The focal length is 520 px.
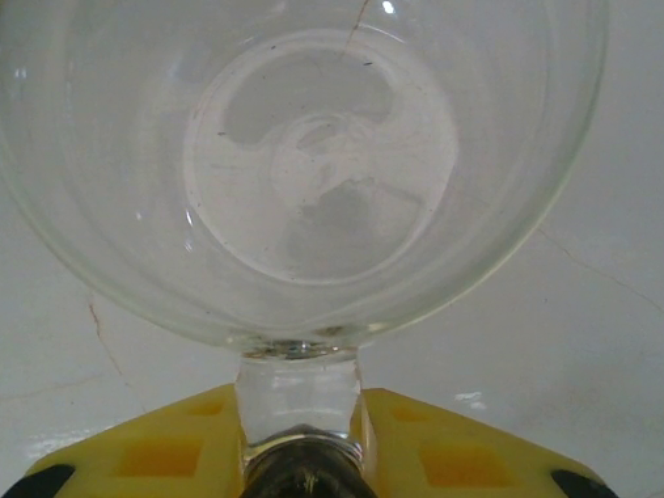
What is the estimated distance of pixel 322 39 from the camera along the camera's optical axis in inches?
6.21

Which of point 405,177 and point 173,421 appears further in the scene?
point 405,177

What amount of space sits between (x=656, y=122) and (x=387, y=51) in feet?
0.394

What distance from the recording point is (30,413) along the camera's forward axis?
0.210 metres

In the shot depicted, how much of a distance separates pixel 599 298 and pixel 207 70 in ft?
0.563

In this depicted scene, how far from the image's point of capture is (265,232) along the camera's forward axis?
159 mm

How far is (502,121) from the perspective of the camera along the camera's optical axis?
16.3 centimetres

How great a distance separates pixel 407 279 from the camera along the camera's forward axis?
167 mm

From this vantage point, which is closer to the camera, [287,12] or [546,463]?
[546,463]

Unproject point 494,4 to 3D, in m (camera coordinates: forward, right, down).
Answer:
(0.161, 0.051, -0.077)

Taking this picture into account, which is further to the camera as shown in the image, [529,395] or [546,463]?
[529,395]

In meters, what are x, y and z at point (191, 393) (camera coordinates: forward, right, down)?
(0.210, -0.058, 0.059)

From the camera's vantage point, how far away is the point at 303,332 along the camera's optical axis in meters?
0.167

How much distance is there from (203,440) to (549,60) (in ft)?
0.504

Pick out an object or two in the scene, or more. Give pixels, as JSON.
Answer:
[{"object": "clear glass bowl-shaped vessel", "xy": [282, 136]}]

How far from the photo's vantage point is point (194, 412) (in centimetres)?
8.0

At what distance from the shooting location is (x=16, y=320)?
20.7cm
